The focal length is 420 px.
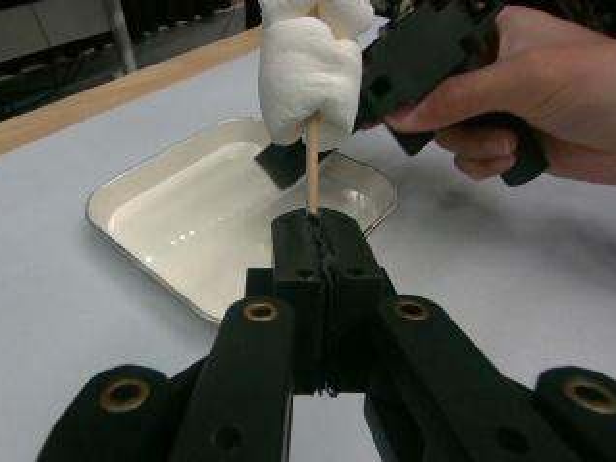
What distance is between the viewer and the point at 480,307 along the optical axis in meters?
0.23

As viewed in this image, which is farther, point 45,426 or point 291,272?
point 45,426

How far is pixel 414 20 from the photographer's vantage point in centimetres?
18.5

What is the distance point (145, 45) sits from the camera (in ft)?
6.64

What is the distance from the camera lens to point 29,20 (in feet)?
4.51

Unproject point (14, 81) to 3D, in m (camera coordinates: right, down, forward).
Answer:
(-1.282, -0.653, 1.708)

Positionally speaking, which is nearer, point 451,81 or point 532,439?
point 532,439

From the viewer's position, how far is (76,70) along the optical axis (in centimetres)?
180.2

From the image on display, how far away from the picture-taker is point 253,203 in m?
0.28

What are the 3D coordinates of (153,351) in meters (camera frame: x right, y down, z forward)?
(-0.075, 0.058, 0.196)

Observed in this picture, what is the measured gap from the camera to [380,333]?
7.4 cm

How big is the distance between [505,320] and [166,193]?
0.711ft

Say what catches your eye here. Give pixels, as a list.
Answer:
- wooden skewer (310,178)

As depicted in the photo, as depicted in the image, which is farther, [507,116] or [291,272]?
[507,116]

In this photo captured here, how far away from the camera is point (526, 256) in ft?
0.83

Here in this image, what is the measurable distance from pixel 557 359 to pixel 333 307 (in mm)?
174

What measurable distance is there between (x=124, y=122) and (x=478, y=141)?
27.9 cm

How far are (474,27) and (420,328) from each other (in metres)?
0.17
